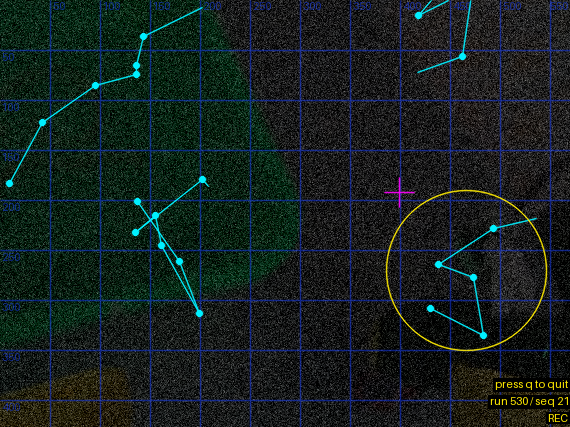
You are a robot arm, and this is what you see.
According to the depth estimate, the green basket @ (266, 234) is 37.7 centimeters from the camera.
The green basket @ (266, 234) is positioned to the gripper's left.
